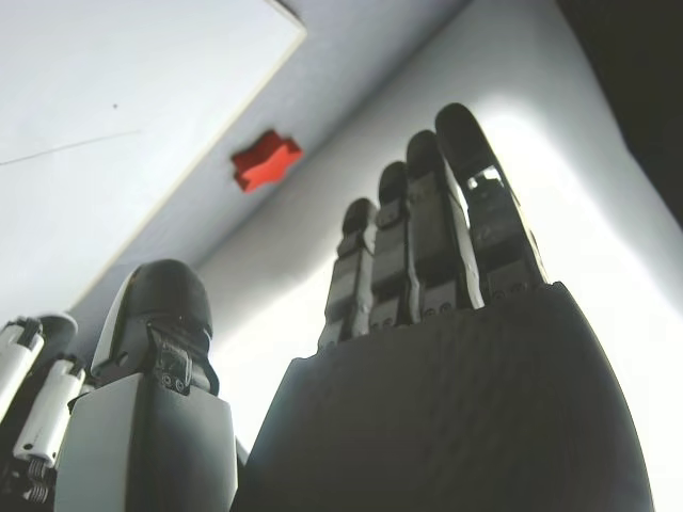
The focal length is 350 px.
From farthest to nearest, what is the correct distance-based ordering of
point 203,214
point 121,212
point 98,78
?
1. point 203,214
2. point 121,212
3. point 98,78

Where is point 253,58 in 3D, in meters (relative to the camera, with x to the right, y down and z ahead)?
(-0.058, -0.112, 0.183)

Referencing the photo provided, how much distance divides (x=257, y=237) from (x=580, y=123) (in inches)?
13.31

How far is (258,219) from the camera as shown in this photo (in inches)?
15.70

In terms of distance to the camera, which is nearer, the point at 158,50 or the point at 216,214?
the point at 158,50

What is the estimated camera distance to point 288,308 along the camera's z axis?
41.8cm

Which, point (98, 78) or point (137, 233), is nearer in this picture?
point (98, 78)

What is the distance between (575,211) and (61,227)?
382 millimetres

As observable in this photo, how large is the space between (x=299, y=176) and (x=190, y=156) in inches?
6.31

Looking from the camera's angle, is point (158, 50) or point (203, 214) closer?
point (158, 50)

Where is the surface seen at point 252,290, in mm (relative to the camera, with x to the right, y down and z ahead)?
(-137, 22, 426)

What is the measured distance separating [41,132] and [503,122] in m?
0.319

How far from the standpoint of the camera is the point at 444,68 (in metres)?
0.316

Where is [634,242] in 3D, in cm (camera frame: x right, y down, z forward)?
(23.9, -2.6, 31.0)

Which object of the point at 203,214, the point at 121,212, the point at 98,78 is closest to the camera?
the point at 98,78

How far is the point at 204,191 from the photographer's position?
277 millimetres

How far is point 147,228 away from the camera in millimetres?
270

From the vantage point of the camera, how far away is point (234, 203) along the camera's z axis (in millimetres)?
339

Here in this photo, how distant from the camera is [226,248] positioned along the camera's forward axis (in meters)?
0.420

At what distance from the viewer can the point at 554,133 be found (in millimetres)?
307

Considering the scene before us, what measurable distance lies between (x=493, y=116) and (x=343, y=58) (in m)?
0.149

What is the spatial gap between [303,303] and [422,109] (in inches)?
9.50

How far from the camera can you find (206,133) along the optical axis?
21.2cm
